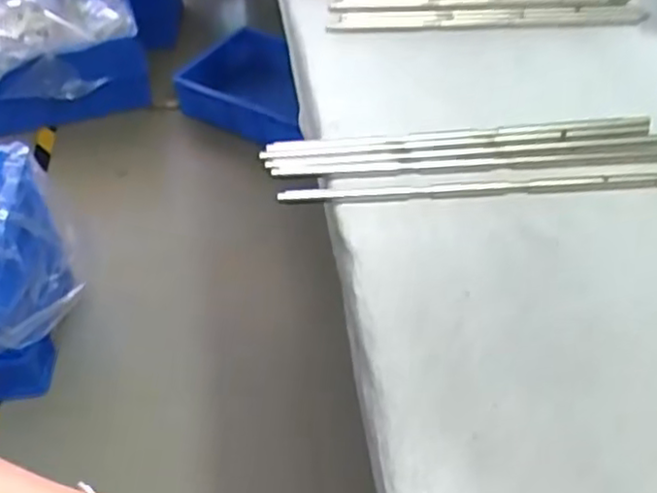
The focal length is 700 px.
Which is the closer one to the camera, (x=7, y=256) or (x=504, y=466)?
(x=504, y=466)

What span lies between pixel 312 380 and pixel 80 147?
74.4cm

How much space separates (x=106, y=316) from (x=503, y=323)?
1.165m

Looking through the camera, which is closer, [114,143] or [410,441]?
[410,441]

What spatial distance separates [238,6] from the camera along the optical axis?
195.3cm

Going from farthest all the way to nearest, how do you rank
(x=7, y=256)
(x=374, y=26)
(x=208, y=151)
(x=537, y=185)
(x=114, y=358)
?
(x=208, y=151)
(x=114, y=358)
(x=7, y=256)
(x=374, y=26)
(x=537, y=185)

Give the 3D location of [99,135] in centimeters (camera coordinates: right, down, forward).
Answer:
(-52.5, -25.5, 160.7)

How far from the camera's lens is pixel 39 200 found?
1.158m

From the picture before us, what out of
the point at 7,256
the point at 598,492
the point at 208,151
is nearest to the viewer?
the point at 598,492

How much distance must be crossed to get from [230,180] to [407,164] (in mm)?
1066

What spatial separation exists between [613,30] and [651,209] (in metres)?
0.204

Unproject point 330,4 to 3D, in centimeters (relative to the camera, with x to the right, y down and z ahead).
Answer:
(0.2, -20.1, 58.1)

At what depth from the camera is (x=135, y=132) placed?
1.574 metres

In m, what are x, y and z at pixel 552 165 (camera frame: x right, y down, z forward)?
(0.141, -0.051, 0.439)

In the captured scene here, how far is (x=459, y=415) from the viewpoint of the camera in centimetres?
31.7

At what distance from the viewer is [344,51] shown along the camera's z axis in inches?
22.37

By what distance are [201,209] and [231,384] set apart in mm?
367

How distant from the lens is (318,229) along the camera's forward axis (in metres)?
1.354

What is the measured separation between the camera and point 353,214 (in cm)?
41.6

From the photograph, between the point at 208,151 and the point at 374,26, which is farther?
the point at 208,151

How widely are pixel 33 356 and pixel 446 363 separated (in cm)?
95.8

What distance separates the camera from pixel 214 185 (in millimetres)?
1440

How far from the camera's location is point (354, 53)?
1.861 feet
